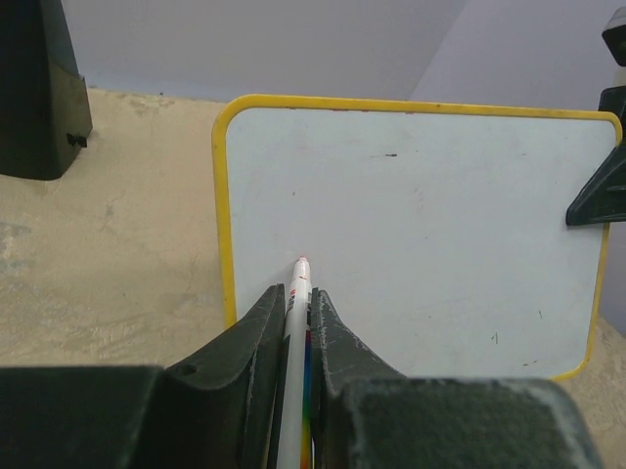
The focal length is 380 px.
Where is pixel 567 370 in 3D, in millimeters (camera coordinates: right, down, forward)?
(206, 110, 312)

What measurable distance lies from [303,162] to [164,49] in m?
0.470

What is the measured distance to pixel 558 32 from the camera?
0.673m

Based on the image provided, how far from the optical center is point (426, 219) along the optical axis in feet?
0.750

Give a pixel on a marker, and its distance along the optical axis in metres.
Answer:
(300,278), 0.164 metres

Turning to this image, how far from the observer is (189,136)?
0.511 m

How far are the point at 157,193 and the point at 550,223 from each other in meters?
0.371

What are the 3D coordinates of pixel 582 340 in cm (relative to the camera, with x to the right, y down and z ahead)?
(21.8, 8.5, 31.2)

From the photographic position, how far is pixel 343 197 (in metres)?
0.205

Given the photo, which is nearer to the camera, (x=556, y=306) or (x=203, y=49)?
(x=556, y=306)

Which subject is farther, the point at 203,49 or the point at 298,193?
the point at 203,49

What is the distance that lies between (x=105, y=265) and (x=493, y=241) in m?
0.310

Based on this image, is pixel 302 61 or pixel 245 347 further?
pixel 302 61

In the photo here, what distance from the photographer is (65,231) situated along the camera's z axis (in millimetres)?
333

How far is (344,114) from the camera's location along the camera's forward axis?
196 millimetres

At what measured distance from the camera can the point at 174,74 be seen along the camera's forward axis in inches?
22.63

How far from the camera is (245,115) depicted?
7.00 inches

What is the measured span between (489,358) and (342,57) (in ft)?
2.056
